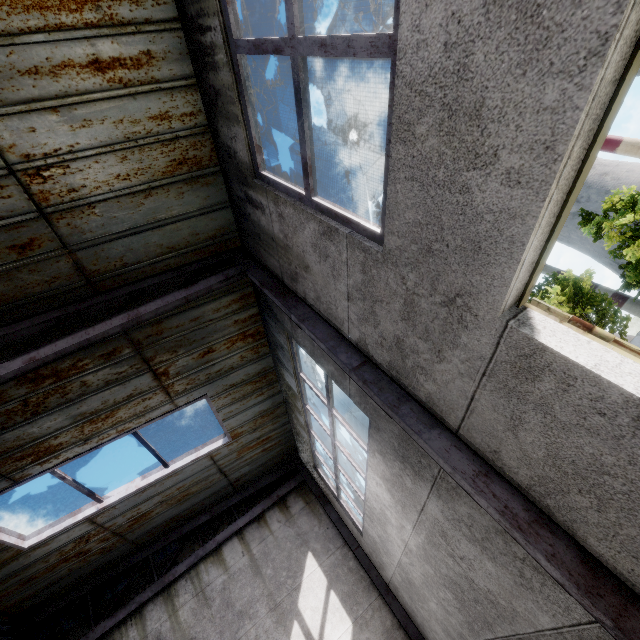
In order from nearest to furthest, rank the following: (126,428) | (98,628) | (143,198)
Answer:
(143,198)
(126,428)
(98,628)

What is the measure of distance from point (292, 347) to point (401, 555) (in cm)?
414

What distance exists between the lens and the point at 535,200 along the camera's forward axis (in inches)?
53.6

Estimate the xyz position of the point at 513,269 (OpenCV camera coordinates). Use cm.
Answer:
(95, -25, 158)

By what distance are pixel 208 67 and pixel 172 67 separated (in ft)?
1.83

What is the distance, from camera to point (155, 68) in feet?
11.3

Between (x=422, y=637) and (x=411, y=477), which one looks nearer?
(x=411, y=477)

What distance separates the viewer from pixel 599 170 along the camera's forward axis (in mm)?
77062

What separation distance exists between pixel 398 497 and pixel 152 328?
451cm

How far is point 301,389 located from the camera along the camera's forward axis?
6395 millimetres

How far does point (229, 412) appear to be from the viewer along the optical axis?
7.38 m

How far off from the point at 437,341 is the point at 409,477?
7.53 feet

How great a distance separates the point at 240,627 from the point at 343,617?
2.49 m

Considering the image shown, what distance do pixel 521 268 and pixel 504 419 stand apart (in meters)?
1.05

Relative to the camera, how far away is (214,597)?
26.7 ft

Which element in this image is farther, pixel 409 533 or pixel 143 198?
pixel 409 533

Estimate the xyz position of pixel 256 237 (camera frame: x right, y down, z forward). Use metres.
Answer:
(-0.87, -1.13, 4.38)

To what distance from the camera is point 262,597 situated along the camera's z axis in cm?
806

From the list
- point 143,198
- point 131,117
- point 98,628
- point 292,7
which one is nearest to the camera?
point 292,7

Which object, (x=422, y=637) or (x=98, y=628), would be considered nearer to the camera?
(x=422, y=637)

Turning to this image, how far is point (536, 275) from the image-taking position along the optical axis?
1.69 metres

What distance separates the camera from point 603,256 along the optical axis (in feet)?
259

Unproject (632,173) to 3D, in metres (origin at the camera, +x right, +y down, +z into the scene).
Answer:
(71.11, -33.33, 72.81)
